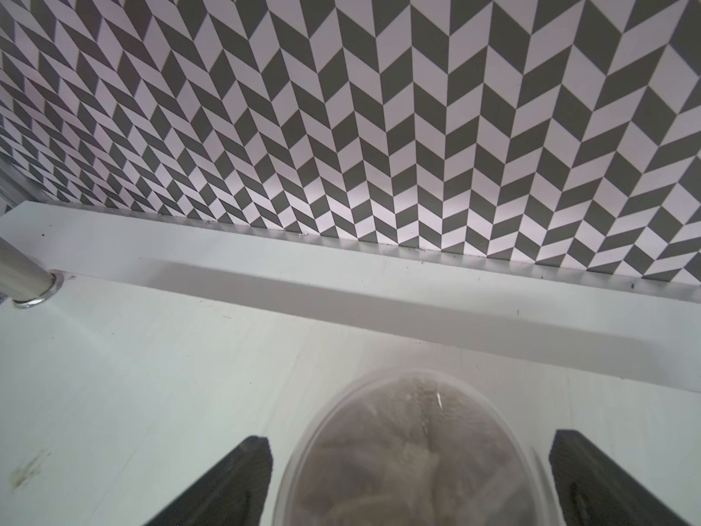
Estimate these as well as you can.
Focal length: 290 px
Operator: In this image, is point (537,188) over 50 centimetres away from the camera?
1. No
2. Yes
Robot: 1. No
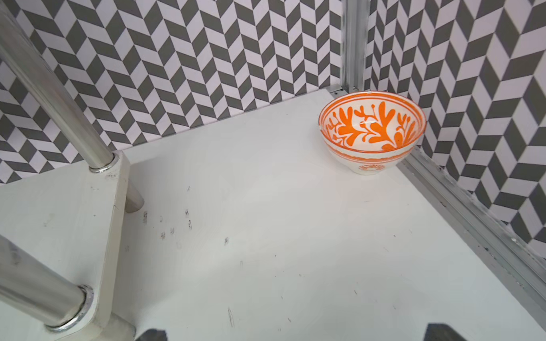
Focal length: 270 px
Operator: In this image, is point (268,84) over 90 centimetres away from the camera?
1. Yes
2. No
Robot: 2. No
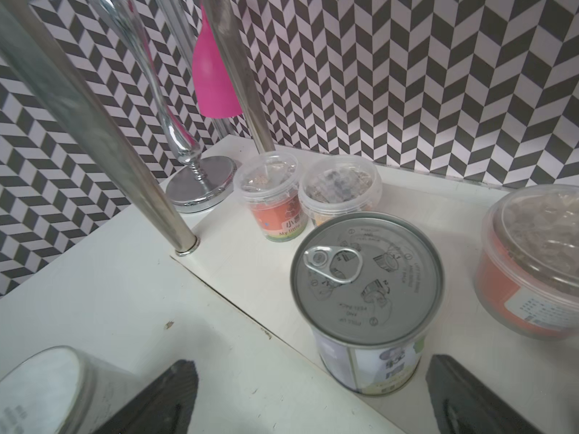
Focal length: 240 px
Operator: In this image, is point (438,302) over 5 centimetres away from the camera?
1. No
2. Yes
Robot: 2. Yes
